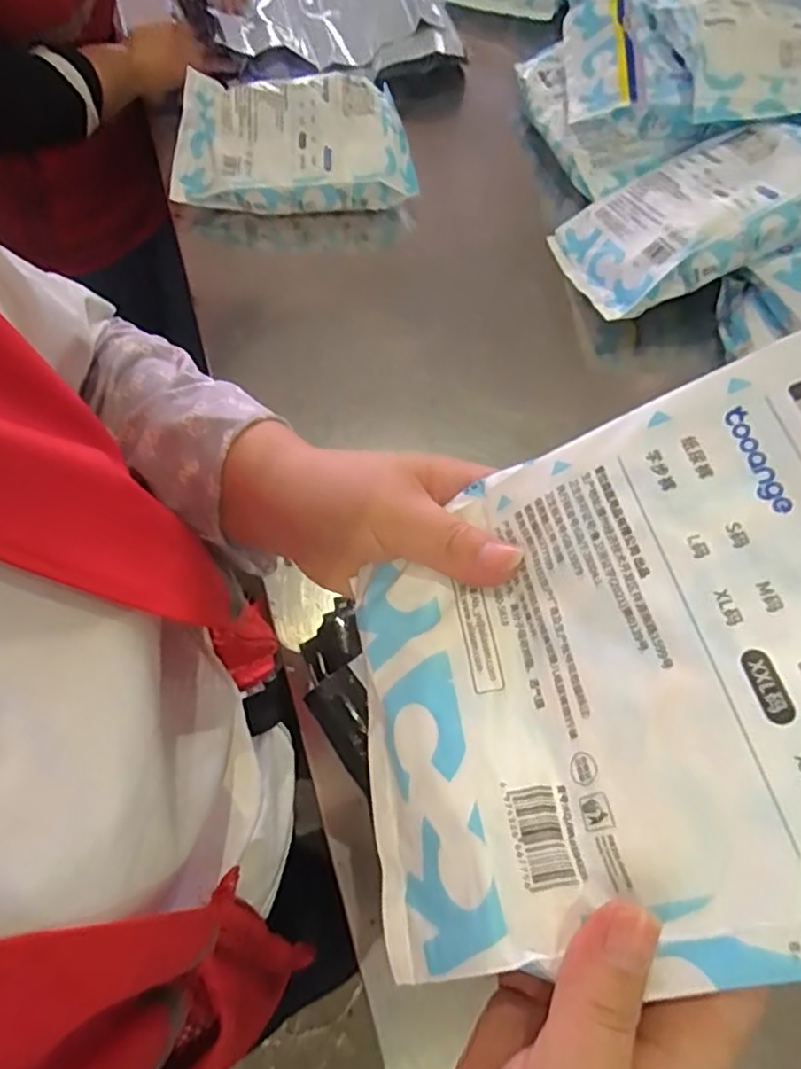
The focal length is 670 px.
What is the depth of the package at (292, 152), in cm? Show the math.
Edges: (174, 148), (410, 149)
Actual size ≈ 27.6 cm
Apparent size = √((410 - 174)² + (149 - 148)²) = 236 px
Distance = focal length × actual size / apparent size = 670 × 27.6 / 236 = 78.4 cm
